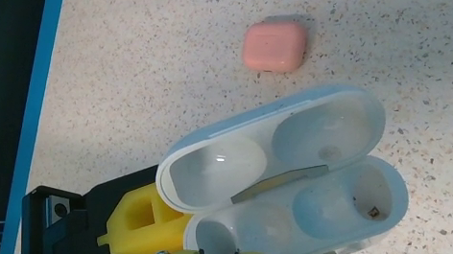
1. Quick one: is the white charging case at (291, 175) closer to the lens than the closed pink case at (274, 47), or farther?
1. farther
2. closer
2. closer
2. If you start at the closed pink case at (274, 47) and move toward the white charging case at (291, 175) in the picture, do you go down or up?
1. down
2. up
1. down
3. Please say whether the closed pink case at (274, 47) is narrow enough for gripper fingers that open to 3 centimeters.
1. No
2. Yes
1. No
